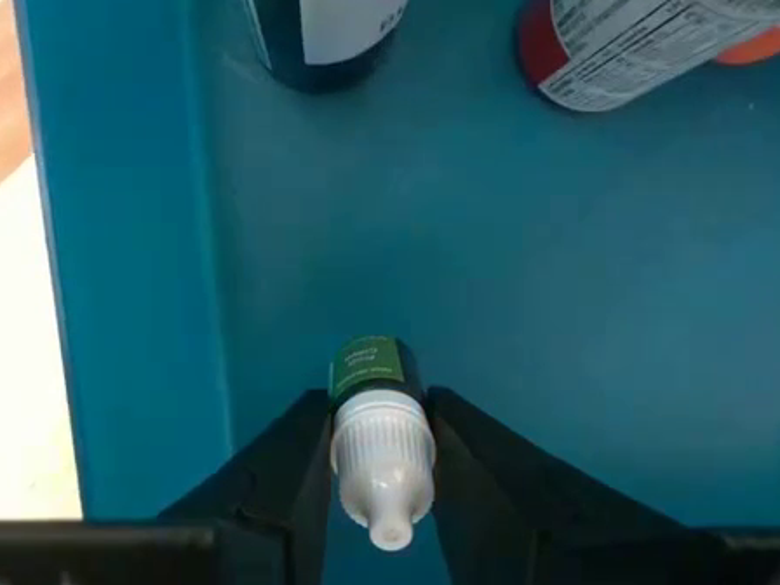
1in: is the white cap wider than that? (yes/no)
No
What's the real length of the white cap, longest dimension? No need to be exact. Reply in plain English.
In the real world, the longest dimension of the white cap is about 1in.
